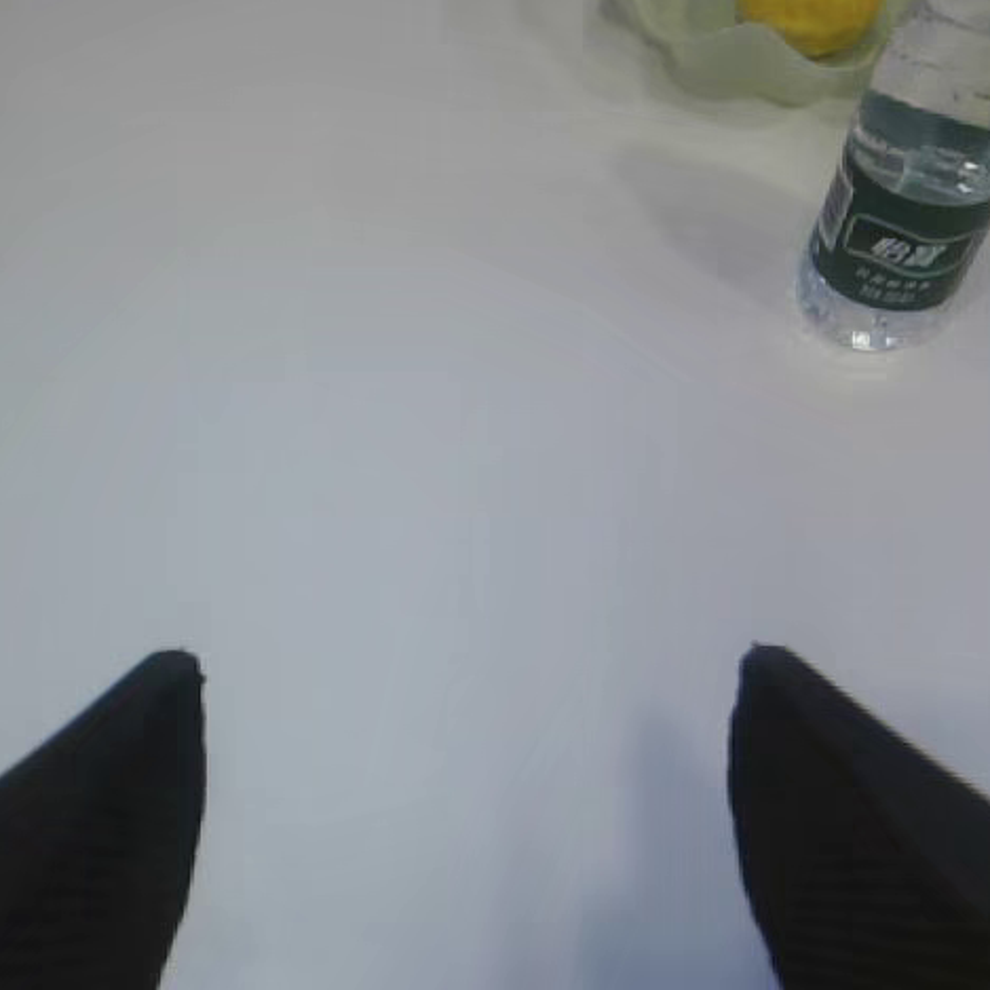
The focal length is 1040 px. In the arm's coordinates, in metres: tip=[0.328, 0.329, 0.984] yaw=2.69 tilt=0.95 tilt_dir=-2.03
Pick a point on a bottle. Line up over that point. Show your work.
Bottle: pixel (965, 83)
Where the gripper would land: (454, 971)
Error right in the picture: about 0.155 m
Error up in the picture: about 0.232 m
Picture right, in the arm's axes = (cos(yaw), sin(yaw)) = (cos(2.69), sin(2.69)) = (-0.900, 0.436)
Picture up, in the arm's axes = (-sin(yaw), cos(yaw)) = (-0.436, -0.900)
Move = error right * picture right + error up * picture up = 0.155 * (-0.900, 0.436) + 0.232 * (-0.436, -0.900) = (-0.241, -0.141) m
Target = tip + move = (0.328, 0.329) + (-0.241, -0.141) = (0.087, 0.188) m
Distance to move = sqrt((-0.241)^2 + (-0.141)^2) = 0.279 m
Lined up already (within 0.02 m)? 0.279 >= 0.02, so no
